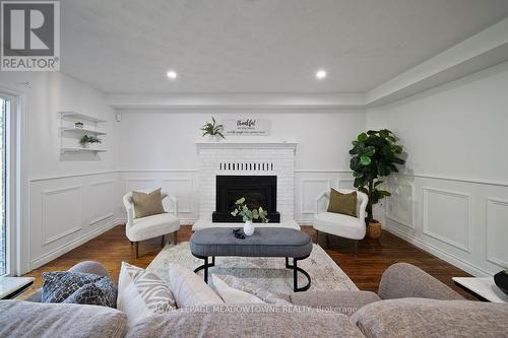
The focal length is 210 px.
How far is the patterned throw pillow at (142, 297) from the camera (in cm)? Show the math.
Endpoints: (129, 264), (129, 325)
True size ~ 24.7 cm
Apparent size = 325 - 264 = 61 px
Distance from the camera = focal length * true size / apparent size = 210 * 24.7 / 61 = 85.0 cm
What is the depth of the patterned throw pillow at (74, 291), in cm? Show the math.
Endpoints: (41, 286), (116, 291)
True size ~ 29.2 cm
Apparent size = sqrt((116 - 41)**2 + (291 - 286)**2) = 75 px
Distance from the camera = focal length * true size / apparent size = 210 * 29.2 / 75 = 81.8 cm
